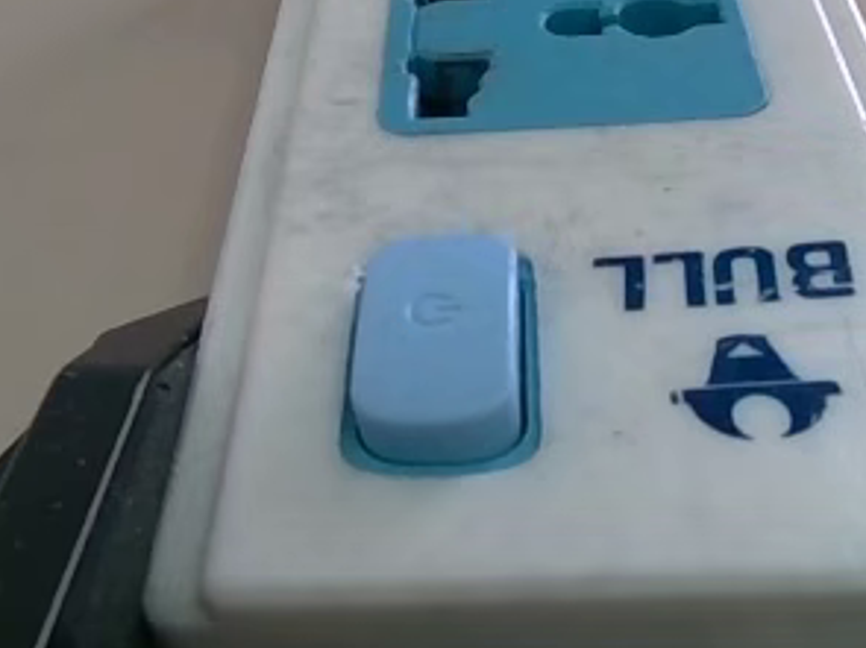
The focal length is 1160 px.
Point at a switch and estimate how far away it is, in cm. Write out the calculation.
Pixel: (438, 379)
Edges: (353, 350), (521, 350)
Apparent span = 521 − 353 = 168 px
Physical span ≈ 1.1 cm
Distance = focal length × physical span / apparent span = 1160 × 1.1 / 168 = 7.6 cm
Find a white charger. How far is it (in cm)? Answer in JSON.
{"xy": [717, 538], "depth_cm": 6.6}
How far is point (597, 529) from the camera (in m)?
0.07
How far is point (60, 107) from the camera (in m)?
0.15
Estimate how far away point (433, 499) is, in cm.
6.9
